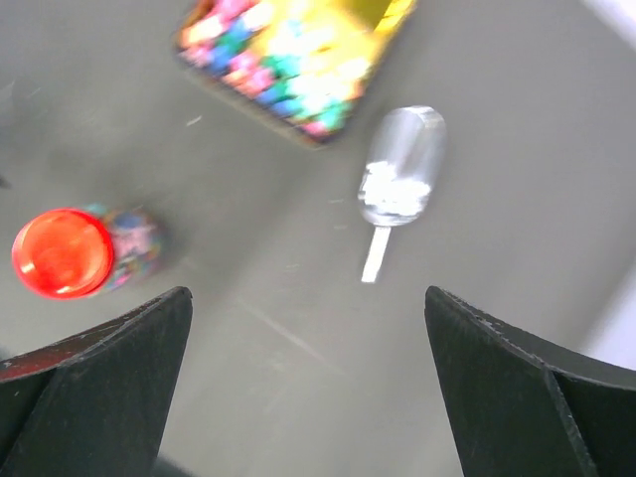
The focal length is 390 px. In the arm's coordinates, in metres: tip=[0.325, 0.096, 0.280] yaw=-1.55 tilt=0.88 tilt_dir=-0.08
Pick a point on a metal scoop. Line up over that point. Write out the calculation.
Metal scoop: pixel (409, 141)
Spot straight below the gripper: (278, 260)
Gap right in the picture ≈ 0.123 m
Gap up in the picture ≈ 0.118 m
Picture right, in the arm's axes = (cos(yaw), sin(yaw)) = (cos(-1.55), sin(-1.55)) = (0.021, -1.000)
Picture up, in the arm's axes = (-sin(yaw), cos(yaw)) = (1.000, 0.021)
Move = gap right * picture right + gap up * picture up = 0.123 * (0.021, -1.000) + 0.118 * (1.000, 0.021) = (0.121, -0.121) m
Goal = tip + move = (0.325, 0.096) + (0.121, -0.121) = (0.446, -0.025) m
Distance to move = sqrt(0.121^2 + (-0.121)^2) = 0.171 m
Already lined up (within 0.02 m)? 0.171 >= 0.02, so no
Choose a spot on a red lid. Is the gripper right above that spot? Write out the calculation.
Red lid: pixel (63, 252)
Spot straight below the gripper: (278, 260)
Gap right in the picture ≈ -0.155 m
Gap up in the picture ≈ 0.011 m
Picture right, in the arm's axes = (cos(yaw), sin(yaw)) = (cos(-1.55), sin(-1.55)) = (0.021, -1.000)
Picture up, in the arm's axes = (-sin(yaw), cos(yaw)) = (1.000, 0.021)
Move = gap right * picture right + gap up * picture up = -0.155 * (0.021, -1.000) + 0.011 * (1.000, 0.021) = (0.008, 0.155) m
Goal = tip + move = (0.325, 0.096) + (0.008, 0.155) = (0.333, 0.251) m
Distance to move = sqrt(0.008^2 + 0.155^2) = 0.155 m
Lined up (within 0.02 m)? 0.155 >= 0.02, so no
